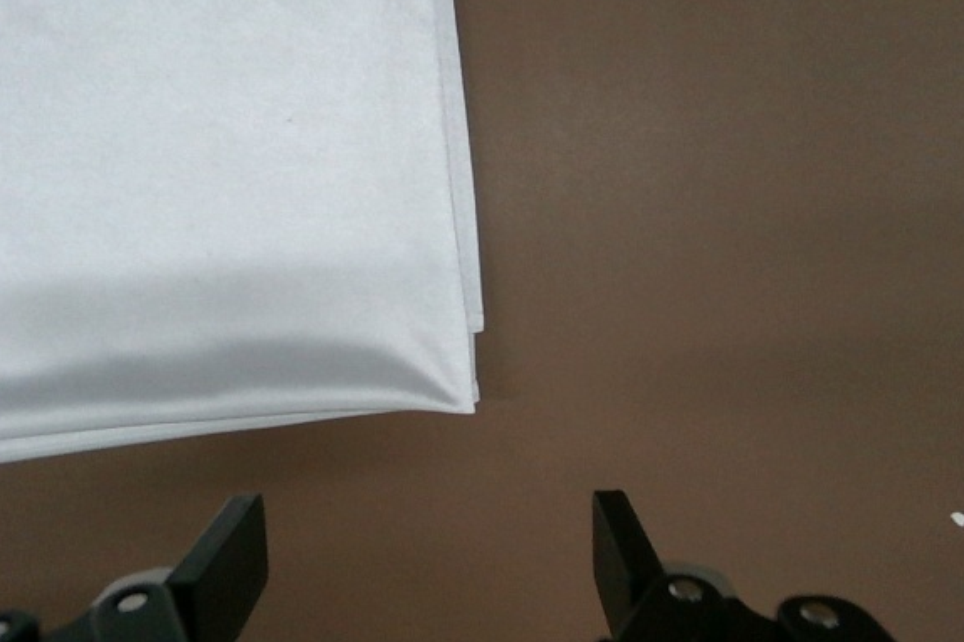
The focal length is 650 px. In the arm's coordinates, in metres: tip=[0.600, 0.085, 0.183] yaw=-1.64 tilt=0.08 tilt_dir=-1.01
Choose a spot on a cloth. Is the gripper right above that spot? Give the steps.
Cloth: pixel (205, 217)
Going straight down, the gripper lands at: (426, 365)
Gap right in the picture ~ -0.110 m
Gap up in the picture ~ 0.077 m
Picture right, in the arm's axes = (cos(yaw), sin(yaw)) = (cos(-1.64), sin(-1.64)) = (-0.069, -0.998)
Picture up, in the arm's axes = (-sin(yaw), cos(yaw)) = (0.998, -0.069)
Move = gap right * picture right + gap up * picture up = -0.110 * (-0.069, -0.998) + 0.077 * (0.998, -0.069) = (0.084, 0.104) m
New position = tip + move = (0.600, 0.085) + (0.084, 0.104) = (0.684, 0.189) m
Distance to move = sqrt(0.084**2 + 0.104**2) = 0.134 m
Lined up (within 0.02 m)? 0.134 >= 0.02, so no
